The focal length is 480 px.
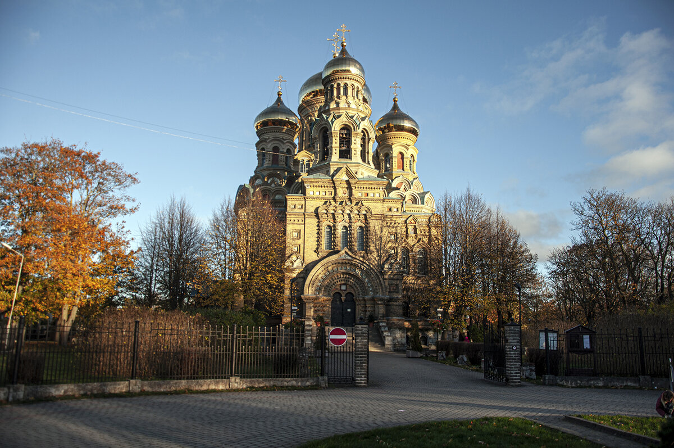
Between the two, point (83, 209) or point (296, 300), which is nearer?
point (83, 209)

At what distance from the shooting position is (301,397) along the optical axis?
11617 mm

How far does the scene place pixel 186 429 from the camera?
8.01 m

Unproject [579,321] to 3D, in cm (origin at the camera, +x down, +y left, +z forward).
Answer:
(623, -1555, 3084)

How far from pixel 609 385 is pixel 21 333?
50.4 ft

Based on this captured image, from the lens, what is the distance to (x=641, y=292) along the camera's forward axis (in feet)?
80.7

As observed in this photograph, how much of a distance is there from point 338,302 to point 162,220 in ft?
46.7

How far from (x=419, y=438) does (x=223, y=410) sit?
4.35 metres

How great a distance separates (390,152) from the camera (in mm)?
44344

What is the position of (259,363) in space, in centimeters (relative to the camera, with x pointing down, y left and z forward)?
(417, 232, 1432)

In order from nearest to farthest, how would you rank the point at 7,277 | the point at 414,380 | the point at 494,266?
the point at 414,380, the point at 7,277, the point at 494,266

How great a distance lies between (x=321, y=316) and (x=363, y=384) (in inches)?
681

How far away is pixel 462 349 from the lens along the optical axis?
76.2 feet

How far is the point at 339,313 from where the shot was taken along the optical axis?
1307 inches

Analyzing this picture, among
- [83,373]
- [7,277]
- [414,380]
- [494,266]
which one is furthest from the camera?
[494,266]

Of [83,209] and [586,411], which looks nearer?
[586,411]

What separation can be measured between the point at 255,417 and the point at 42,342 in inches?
216

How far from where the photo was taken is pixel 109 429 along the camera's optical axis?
7.91 m

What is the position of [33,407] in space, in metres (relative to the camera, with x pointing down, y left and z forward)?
(3.57, 5.90, 9.34)

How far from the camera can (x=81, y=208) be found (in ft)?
73.6

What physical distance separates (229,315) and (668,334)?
14.2m

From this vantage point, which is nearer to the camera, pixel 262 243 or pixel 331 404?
pixel 331 404

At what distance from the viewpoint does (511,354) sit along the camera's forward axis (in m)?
14.4
